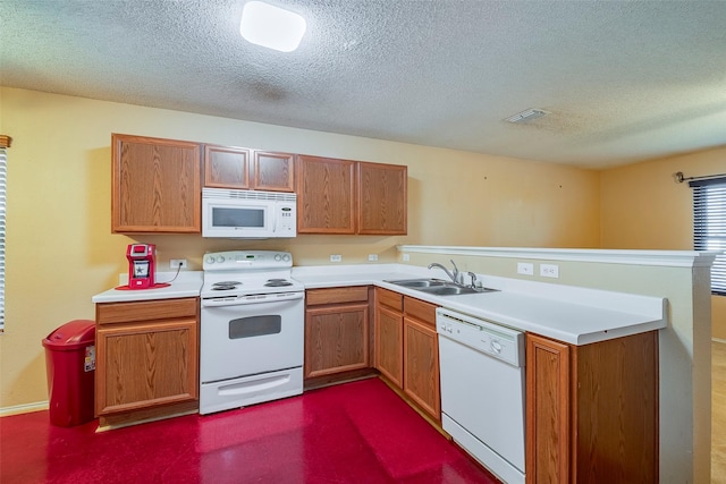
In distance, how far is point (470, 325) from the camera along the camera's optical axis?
175cm

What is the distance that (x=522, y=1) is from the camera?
1544 millimetres

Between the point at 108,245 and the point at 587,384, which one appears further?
the point at 108,245

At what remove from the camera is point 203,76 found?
2.25m

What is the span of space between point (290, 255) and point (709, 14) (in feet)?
10.4

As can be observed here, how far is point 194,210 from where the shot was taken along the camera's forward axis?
2588 mm

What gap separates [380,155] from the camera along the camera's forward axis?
369 centimetres

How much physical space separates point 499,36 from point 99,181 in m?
3.14

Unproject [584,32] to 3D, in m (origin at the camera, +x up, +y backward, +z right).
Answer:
(1.18, -1.77, 1.24)

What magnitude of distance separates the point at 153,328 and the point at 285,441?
1.19 metres

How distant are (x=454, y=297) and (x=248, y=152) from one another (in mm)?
2076

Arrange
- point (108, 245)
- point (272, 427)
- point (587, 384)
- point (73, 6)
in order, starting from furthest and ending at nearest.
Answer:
point (108, 245)
point (272, 427)
point (73, 6)
point (587, 384)

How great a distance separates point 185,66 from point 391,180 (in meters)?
1.99

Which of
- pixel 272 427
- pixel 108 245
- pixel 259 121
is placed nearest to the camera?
pixel 272 427

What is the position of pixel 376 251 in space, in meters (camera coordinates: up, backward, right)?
(-0.11, -3.67, 0.15)

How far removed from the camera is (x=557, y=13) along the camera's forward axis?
162 centimetres

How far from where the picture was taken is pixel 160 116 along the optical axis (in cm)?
280

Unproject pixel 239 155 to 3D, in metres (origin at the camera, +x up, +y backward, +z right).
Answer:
(0.74, -2.73, -1.06)

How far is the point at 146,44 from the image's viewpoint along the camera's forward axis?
1.89 metres

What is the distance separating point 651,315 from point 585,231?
4294 millimetres

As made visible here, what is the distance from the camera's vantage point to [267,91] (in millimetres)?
2471

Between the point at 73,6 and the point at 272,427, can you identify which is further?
the point at 272,427
